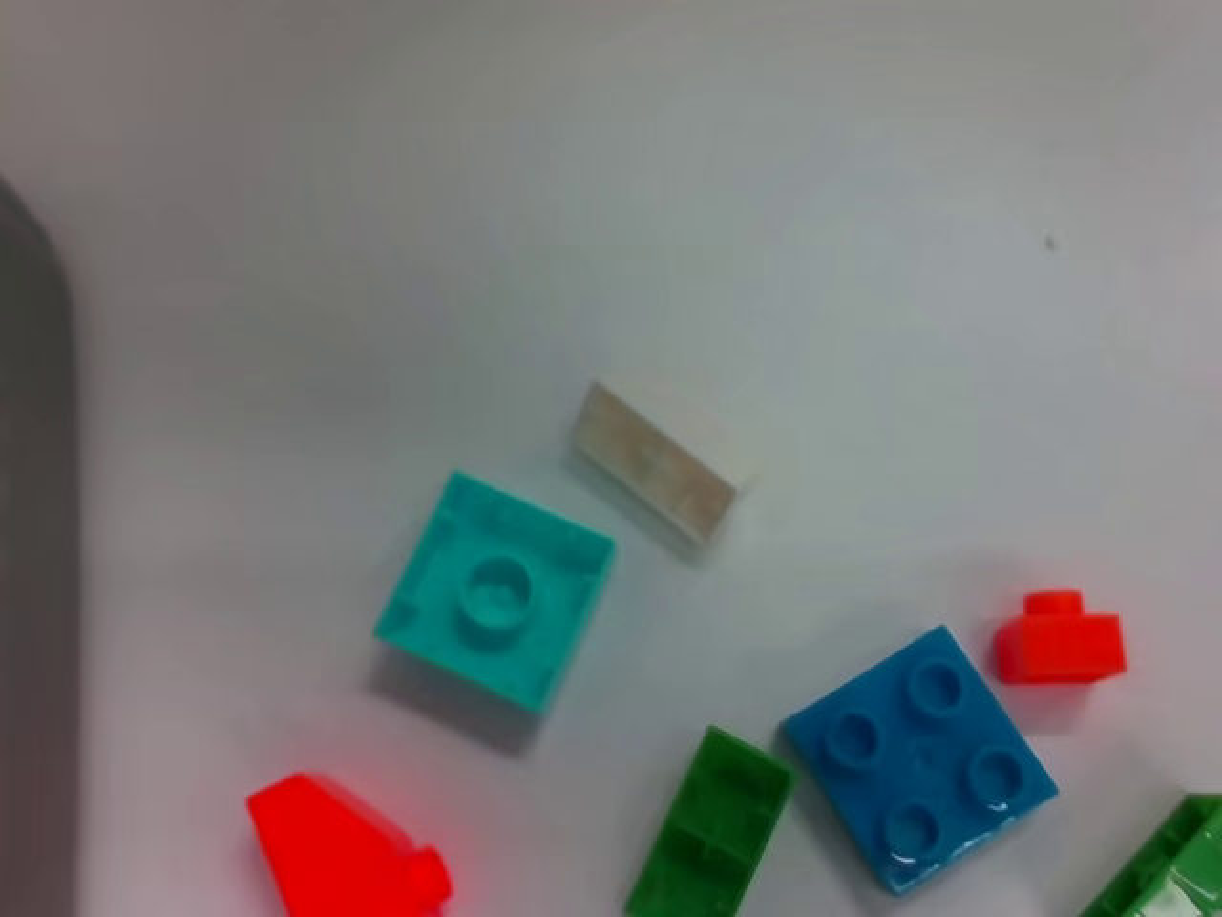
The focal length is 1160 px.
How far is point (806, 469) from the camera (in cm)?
20.9
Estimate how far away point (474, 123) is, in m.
0.229
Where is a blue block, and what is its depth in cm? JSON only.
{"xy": [917, 759], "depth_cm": 18.4}
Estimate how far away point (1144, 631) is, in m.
0.198
